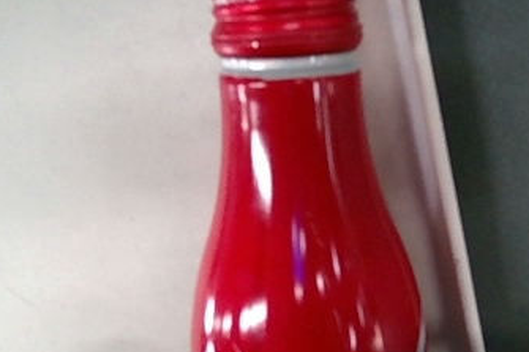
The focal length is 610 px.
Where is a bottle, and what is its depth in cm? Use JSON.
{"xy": [307, 325], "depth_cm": 12.0}
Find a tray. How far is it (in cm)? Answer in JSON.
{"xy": [22, 136], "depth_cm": 17.6}
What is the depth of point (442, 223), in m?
0.155
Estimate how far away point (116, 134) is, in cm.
16.9
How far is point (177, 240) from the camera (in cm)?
17.4
